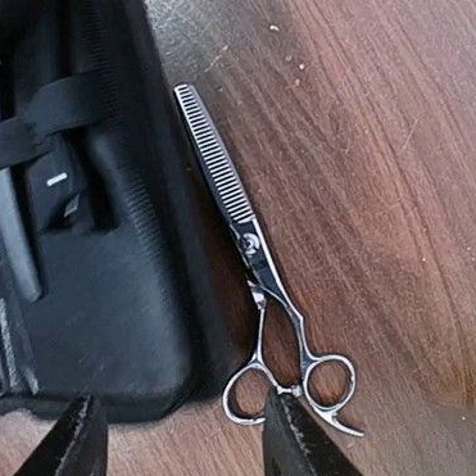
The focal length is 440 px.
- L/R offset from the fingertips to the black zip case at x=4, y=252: left by 2.9 inches
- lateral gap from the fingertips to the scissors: right by 1.3 inches
